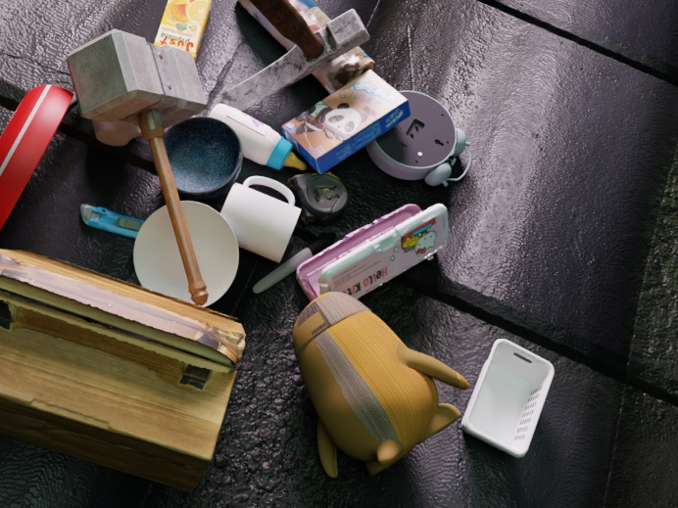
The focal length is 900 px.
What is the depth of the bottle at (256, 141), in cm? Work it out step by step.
Edges: (207, 114), (306, 168)
Physical size ≈ 15.1 cm
Size in pixels = √((306 - 207)² + (168 - 114)²) = 113 px
Depth = focal length · physical size / size in pixels = 900 · 15.1 / 113 = 120.3 cm
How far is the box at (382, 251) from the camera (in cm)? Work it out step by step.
Edges: (305, 293), (448, 213)
Physical size ≈ 20.7 cm
Size in pixels = √((448 - 305)² + (293 - 213)²) = 164 px
Depth = focal length · physical size / size in pixels = 900 · 20.7 / 164 = 113.6 cm
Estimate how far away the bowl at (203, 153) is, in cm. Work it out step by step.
Edges: (203, 116), (203, 201)
Physical size ≈ 10.9 cm
Size in pixels = 201 - 116 = 85 px
Depth = focal length · physical size / size in pixels = 900 · 10.9 / 85 = 115.4 cm
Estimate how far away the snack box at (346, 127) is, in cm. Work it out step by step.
Edges: (300, 155), (399, 92)
Physical size ≈ 15.8 cm
Size in pixels = √((399 - 300)² + (155 - 92)²) = 117 px
Depth = focal length · physical size / size in pixels = 900 · 15.8 / 117 = 121.5 cm
